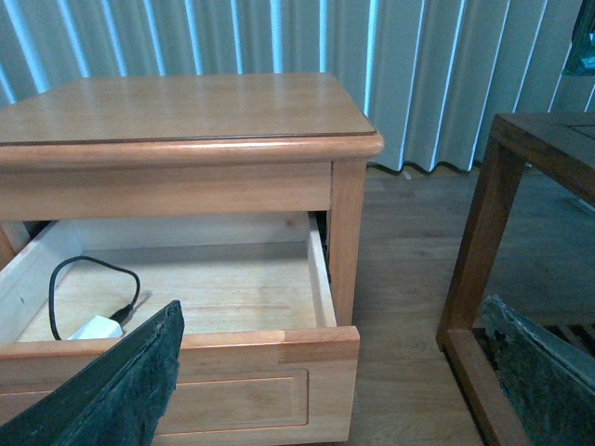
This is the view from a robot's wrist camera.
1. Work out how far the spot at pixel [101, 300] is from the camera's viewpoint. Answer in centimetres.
The spot at pixel [101, 300] sits about 46.3 centimetres away.
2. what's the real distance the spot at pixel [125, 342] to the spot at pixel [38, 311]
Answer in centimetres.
Around 46.2 centimetres, point to point.
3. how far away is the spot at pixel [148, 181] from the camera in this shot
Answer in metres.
The spot at pixel [148, 181] sits about 0.399 metres away.
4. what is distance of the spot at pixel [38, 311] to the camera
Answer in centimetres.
44.3 centimetres.
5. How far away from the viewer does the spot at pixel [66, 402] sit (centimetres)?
Maybe 6.5 centimetres.
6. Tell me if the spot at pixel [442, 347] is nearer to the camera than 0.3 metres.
No
